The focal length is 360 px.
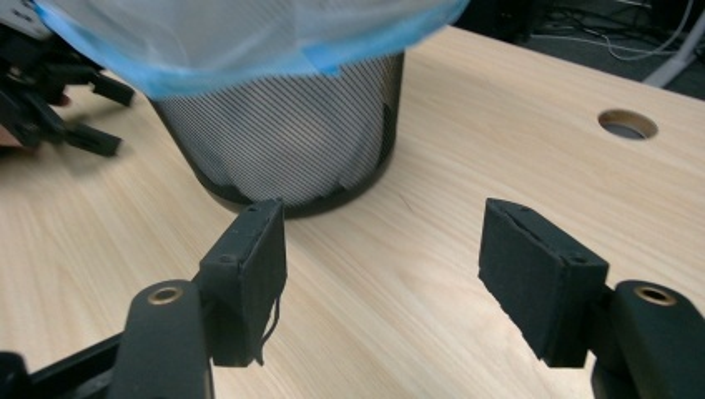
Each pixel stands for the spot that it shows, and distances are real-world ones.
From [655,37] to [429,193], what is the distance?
7.125 feet

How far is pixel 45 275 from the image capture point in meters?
0.266

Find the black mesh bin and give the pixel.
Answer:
(291,142)

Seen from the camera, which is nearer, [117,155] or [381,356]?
[381,356]

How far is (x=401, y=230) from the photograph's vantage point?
0.896ft

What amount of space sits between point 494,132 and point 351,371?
0.254 metres

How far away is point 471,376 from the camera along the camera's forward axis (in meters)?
0.201

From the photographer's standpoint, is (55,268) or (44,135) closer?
(55,268)

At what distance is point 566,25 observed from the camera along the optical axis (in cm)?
187.4

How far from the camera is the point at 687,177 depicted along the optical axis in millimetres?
291

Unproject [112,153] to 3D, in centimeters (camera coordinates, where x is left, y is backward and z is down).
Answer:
(23.4, -35.1, -4.4)

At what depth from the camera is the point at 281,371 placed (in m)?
0.210

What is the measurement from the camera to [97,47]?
0.162 m

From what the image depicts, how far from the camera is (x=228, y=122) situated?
227 mm

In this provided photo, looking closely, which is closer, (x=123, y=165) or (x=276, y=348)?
(x=276, y=348)

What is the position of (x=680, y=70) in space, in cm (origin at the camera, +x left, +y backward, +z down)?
(-141.1, -154.2, -55.1)

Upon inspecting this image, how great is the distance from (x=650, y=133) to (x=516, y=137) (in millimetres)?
128

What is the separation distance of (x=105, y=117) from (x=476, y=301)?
0.432 meters
